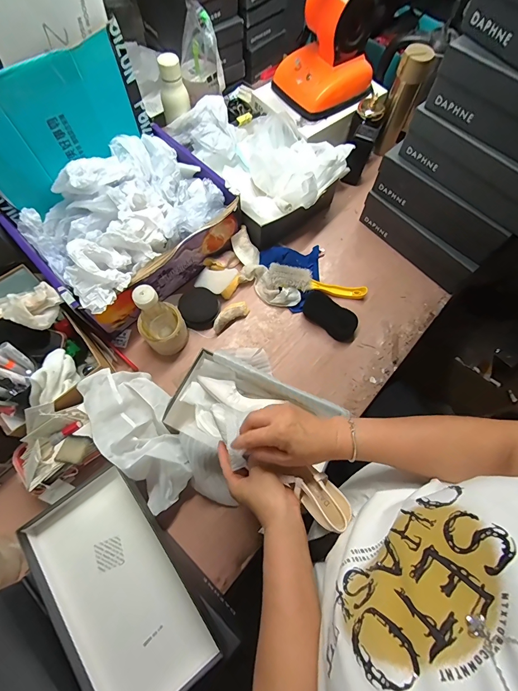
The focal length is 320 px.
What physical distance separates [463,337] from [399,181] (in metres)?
0.80

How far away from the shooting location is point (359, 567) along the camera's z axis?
29.8 cm

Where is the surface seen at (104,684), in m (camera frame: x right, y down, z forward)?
(-0.205, 0.450, 0.429)

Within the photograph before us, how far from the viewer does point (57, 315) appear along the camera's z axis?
61.0 centimetres

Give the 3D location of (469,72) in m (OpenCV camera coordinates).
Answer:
(0.331, -0.430, 0.508)

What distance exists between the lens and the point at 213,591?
0.53m

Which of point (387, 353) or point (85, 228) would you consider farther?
point (387, 353)

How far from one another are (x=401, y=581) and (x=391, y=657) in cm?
4.9

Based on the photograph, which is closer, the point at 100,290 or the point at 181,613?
the point at 181,613

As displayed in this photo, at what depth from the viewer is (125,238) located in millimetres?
590

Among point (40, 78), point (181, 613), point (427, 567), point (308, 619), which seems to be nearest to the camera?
point (427, 567)

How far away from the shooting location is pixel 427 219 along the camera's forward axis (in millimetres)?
701

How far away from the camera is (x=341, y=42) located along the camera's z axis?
72.6 centimetres

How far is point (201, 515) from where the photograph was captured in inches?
23.32

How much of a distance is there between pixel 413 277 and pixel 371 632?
2.408 ft

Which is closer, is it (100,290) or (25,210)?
(100,290)

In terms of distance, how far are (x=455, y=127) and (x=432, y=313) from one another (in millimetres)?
361

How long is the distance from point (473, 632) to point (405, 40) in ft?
3.51

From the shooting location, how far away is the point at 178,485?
0.57 m

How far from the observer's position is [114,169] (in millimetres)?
638

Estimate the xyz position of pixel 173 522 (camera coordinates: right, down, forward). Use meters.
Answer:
(-0.157, 0.324, 0.591)

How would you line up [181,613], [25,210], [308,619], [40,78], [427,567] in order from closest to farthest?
[427,567] → [308,619] → [181,613] → [40,78] → [25,210]

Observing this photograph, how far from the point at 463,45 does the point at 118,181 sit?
641 mm
